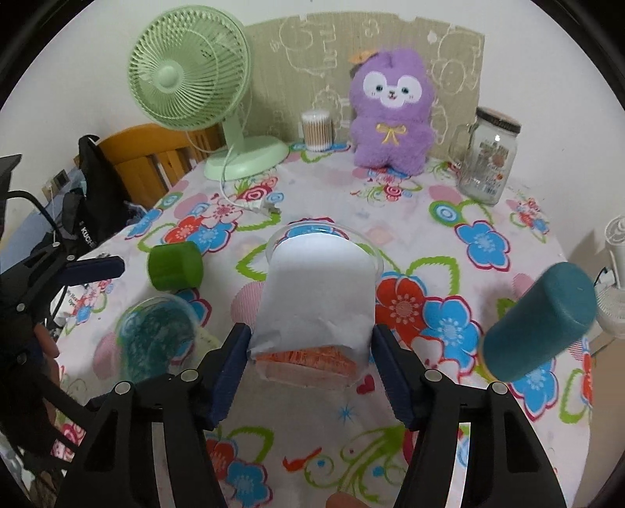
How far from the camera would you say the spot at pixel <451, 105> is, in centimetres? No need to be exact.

Its depth is about 30 centimetres.

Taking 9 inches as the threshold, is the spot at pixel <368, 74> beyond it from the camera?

yes

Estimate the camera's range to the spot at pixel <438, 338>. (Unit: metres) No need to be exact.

0.18 metres from the camera.

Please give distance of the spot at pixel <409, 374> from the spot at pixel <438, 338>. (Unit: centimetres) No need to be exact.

Estimated: 13 centimetres.

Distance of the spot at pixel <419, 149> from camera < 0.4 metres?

yes

